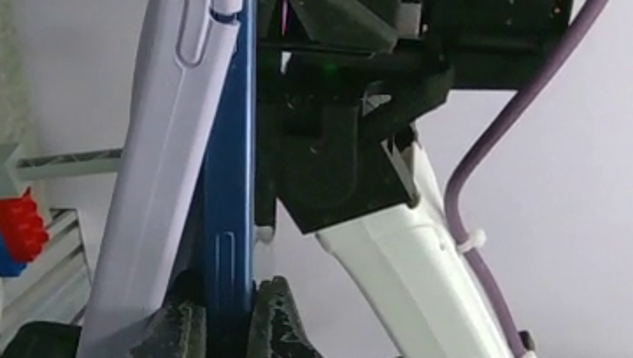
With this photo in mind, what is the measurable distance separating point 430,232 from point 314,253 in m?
0.424

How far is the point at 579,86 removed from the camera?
2.380ft

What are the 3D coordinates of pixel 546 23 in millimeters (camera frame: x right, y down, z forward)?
(86, -58, 290)

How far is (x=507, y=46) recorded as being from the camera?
11.75 inches

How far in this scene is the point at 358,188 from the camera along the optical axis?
1.108 feet

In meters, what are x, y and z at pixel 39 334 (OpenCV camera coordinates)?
(-0.201, 0.112, 0.533)

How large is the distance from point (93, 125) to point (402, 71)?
544 millimetres

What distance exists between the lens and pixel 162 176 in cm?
11.0

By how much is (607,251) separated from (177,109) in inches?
29.76

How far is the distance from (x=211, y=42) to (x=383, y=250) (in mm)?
265

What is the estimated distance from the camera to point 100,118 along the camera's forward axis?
0.782 metres

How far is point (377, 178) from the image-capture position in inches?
13.20

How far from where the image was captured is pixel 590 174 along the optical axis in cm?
75.9

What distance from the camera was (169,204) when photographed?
111 millimetres

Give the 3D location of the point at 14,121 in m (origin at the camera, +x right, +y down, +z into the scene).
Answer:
(-0.290, -0.055, 0.711)

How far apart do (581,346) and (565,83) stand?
0.973ft

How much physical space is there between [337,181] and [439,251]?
7.6 centimetres

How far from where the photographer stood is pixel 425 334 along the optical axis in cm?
39.2
